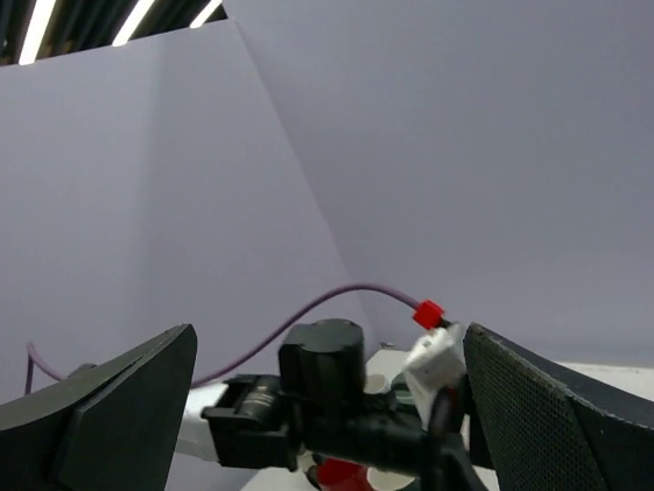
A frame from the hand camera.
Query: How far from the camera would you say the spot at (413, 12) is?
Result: 81.4 cm.
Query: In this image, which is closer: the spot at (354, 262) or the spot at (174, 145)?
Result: The spot at (174, 145).
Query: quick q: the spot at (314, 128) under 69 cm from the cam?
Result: No.
